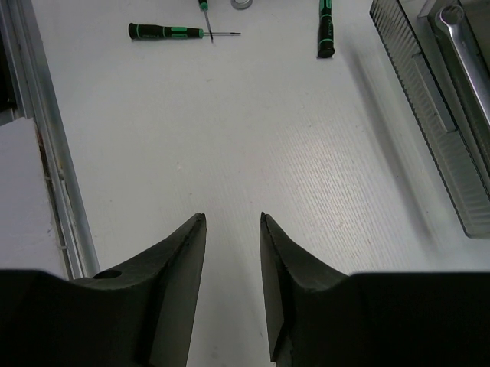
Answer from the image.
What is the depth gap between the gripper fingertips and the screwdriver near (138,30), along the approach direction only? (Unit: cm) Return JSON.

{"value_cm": 32.1}

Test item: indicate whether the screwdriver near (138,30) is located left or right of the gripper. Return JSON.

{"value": "left"}

